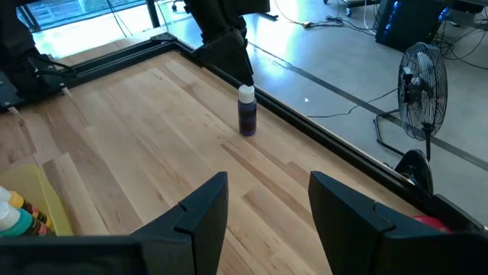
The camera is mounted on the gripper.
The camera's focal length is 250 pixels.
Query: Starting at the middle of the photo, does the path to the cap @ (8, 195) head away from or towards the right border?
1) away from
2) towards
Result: 1)
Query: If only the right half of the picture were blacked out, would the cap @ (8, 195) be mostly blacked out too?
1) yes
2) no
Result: 2)
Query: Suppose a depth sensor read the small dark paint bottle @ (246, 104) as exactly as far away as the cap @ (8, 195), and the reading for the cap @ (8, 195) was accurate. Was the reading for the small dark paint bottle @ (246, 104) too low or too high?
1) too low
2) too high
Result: 1)
